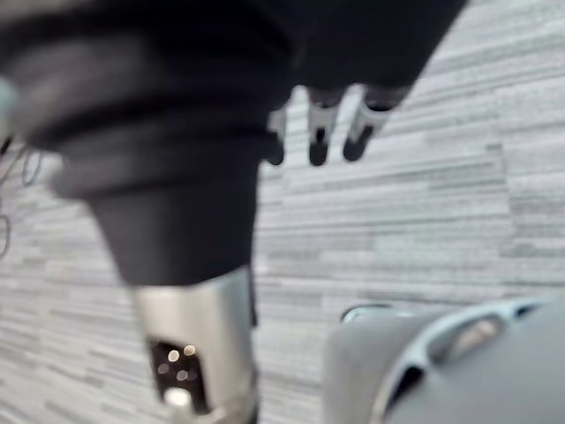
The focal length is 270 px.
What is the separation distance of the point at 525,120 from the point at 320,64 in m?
0.638

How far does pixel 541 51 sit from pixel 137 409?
4.057 feet

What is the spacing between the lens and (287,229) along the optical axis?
24.81 inches

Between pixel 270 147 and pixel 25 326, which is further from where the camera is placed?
pixel 25 326

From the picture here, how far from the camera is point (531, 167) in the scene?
479 millimetres

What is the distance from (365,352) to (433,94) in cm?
58.3

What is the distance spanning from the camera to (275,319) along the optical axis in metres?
0.594

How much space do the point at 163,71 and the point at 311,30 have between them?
3.8 cm

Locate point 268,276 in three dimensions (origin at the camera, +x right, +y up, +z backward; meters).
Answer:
(-0.016, -0.130, -0.623)

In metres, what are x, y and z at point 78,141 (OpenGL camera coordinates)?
(-0.036, 0.014, -0.048)

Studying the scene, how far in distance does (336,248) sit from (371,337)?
0.361m

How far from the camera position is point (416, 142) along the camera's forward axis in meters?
0.561

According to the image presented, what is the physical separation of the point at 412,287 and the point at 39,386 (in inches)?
45.96

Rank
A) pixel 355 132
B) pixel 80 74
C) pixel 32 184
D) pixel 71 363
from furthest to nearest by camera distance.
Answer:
pixel 32 184
pixel 71 363
pixel 355 132
pixel 80 74

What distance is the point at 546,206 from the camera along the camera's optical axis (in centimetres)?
45.9

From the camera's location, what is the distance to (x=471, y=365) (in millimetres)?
140

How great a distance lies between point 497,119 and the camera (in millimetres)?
514

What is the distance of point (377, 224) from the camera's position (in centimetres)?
55.6

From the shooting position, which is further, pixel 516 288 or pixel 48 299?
pixel 48 299

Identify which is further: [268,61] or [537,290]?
[537,290]

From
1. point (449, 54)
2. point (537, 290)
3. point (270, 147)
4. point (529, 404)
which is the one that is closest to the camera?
point (270, 147)

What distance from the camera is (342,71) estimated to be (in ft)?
0.281

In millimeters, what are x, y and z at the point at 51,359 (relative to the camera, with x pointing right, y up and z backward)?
(-730, -451, -851)
